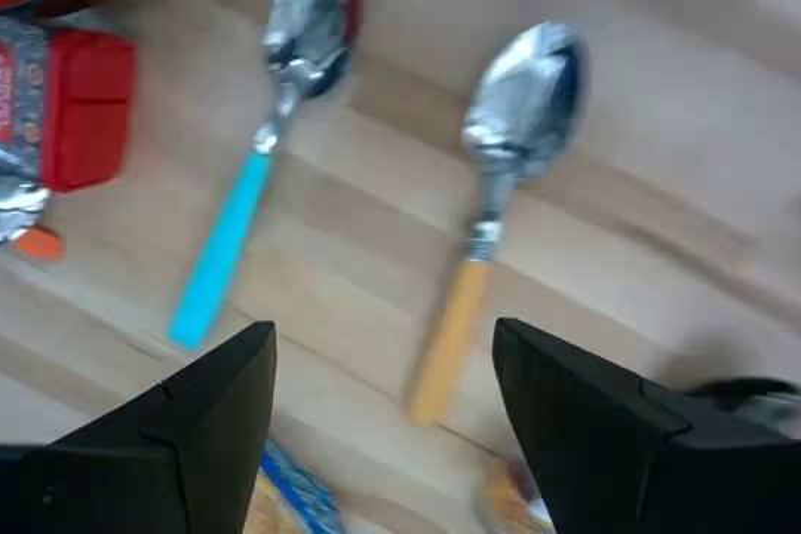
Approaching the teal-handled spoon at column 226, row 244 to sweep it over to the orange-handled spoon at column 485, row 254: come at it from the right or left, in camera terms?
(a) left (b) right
(a)
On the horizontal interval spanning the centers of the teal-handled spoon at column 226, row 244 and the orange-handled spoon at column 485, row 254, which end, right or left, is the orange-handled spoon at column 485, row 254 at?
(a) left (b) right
(b)
